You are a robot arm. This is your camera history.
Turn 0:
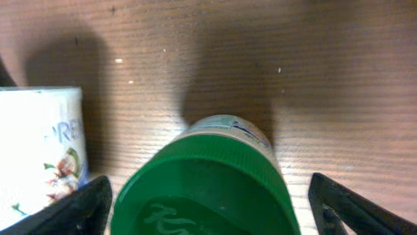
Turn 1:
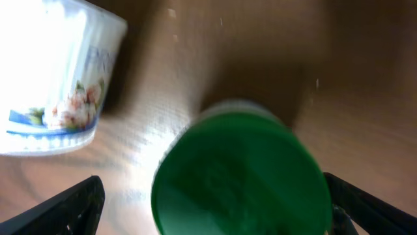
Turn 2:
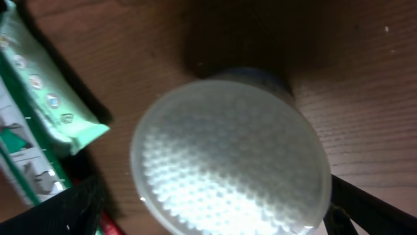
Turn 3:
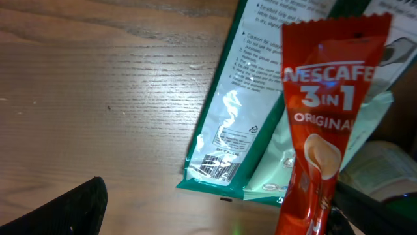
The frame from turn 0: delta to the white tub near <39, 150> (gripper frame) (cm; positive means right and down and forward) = -9, -1, +2
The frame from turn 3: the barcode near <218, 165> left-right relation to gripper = right
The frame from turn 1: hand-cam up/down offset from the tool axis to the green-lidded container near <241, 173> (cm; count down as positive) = -2
